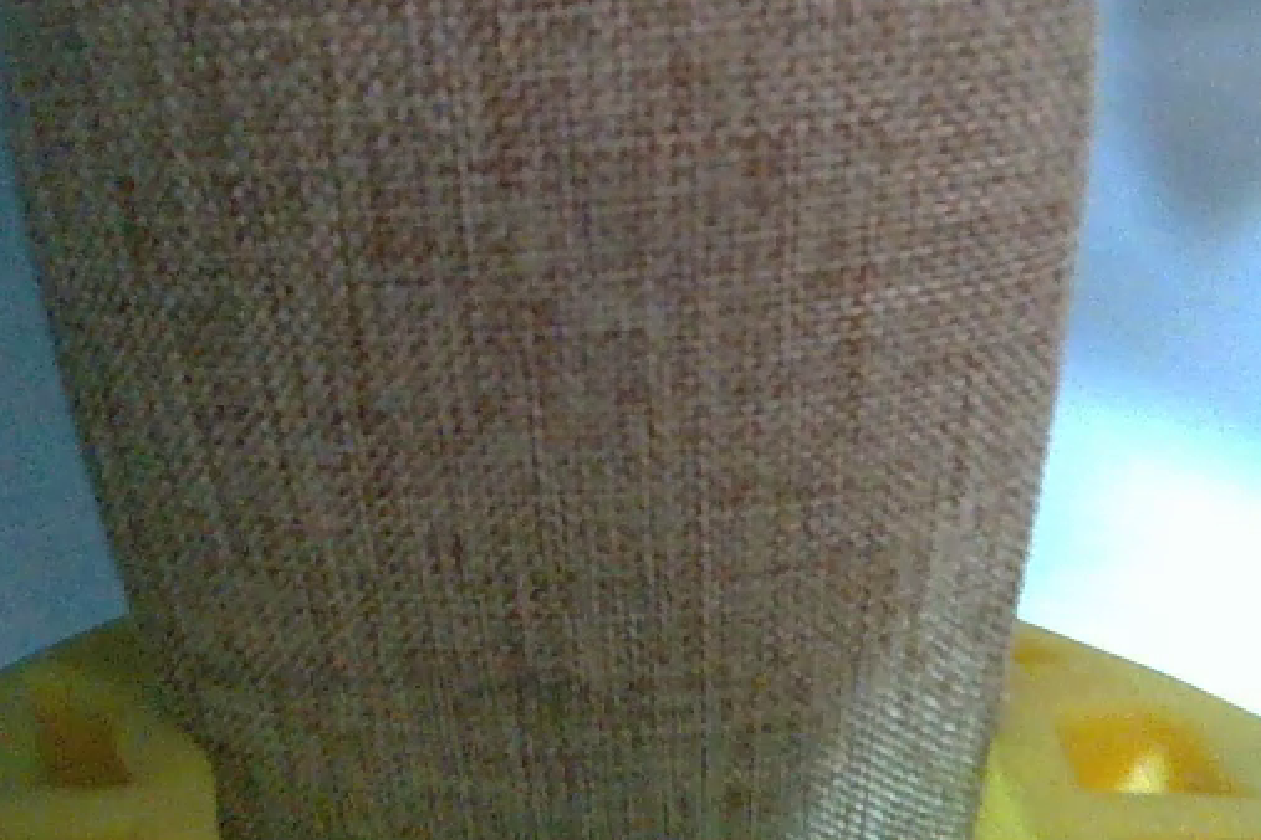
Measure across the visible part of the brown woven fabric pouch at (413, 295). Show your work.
Real size ≈ 5.9 cm
Edges: (46, 295), (1065, 295)
Size in pixels = 1065 - 46 = 1019 px
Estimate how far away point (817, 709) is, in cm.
6.0
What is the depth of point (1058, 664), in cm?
7.2
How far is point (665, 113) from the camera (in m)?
0.051
